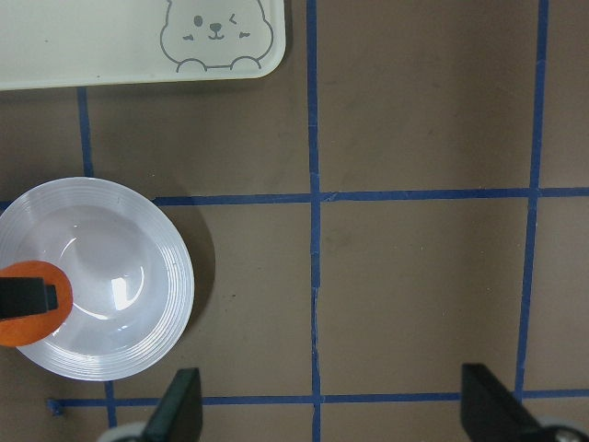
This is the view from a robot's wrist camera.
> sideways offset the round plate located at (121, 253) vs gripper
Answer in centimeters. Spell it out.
left: twenty-one centimetres
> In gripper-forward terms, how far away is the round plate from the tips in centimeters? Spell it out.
thirty-one centimetres
